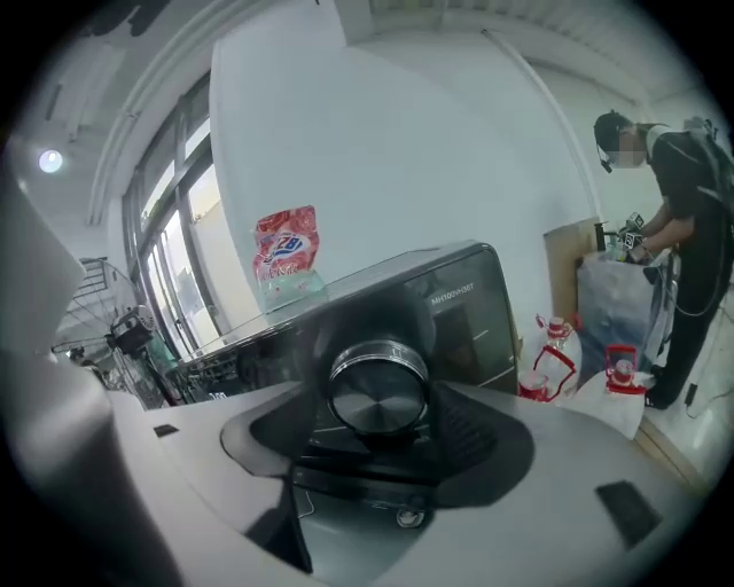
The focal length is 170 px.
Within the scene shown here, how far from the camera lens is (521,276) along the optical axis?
0.783m

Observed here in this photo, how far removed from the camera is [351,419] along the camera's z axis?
0.094 meters

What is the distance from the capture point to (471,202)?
2.427ft

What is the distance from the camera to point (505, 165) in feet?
2.176

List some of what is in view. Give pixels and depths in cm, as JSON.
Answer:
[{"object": "dial", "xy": [377, 390], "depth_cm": 8.9}]

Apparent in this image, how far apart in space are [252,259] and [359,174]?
79.4cm

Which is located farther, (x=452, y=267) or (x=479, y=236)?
(x=479, y=236)

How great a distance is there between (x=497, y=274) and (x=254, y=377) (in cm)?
18.5

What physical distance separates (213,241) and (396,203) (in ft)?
5.743

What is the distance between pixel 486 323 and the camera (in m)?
0.101

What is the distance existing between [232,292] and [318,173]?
1.378 meters

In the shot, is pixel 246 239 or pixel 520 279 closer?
pixel 520 279

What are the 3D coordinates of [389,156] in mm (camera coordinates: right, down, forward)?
(98, -702, 736)

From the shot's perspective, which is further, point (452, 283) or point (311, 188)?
point (311, 188)

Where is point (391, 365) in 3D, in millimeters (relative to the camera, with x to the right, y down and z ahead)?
(11, 37, 88)

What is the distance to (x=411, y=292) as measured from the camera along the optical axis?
10.2cm

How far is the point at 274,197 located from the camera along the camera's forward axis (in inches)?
33.50

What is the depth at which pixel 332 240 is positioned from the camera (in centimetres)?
87.1
